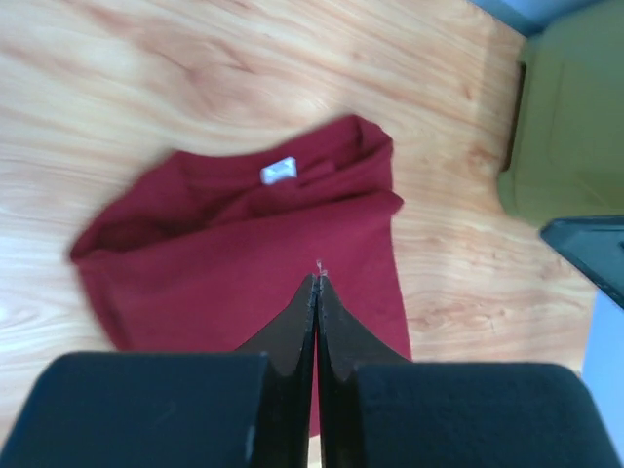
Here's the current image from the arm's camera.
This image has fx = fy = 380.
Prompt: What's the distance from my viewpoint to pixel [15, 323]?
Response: Around 22.6 cm

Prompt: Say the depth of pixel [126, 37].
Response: Around 23.7 cm

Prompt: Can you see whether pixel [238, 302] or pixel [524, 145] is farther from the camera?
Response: Pixel [524, 145]

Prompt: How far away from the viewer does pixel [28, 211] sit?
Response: Around 22.3 cm

